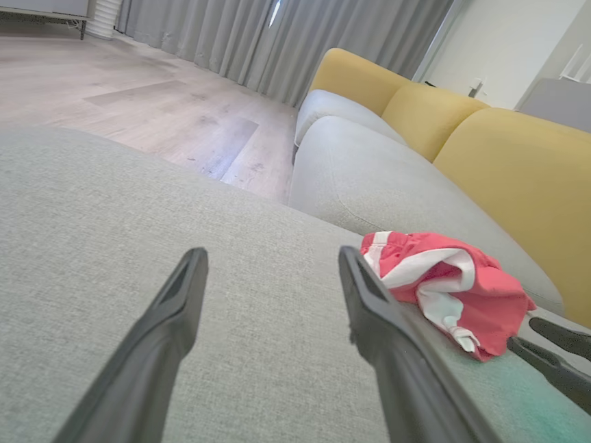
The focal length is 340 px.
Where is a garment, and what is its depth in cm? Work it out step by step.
Location: (436, 272)
Edge pixels: (422, 310), (470, 246)
Size in the image = √((470 − 422)² + (310 − 246)²) = 80 px
Real size ≈ 6.9 cm
Depth = focal length × real size / size in the image = 340 × 6.9 / 80 = 29.3 cm
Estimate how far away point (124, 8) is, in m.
3.16
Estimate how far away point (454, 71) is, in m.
2.40
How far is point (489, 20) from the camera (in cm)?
218.0
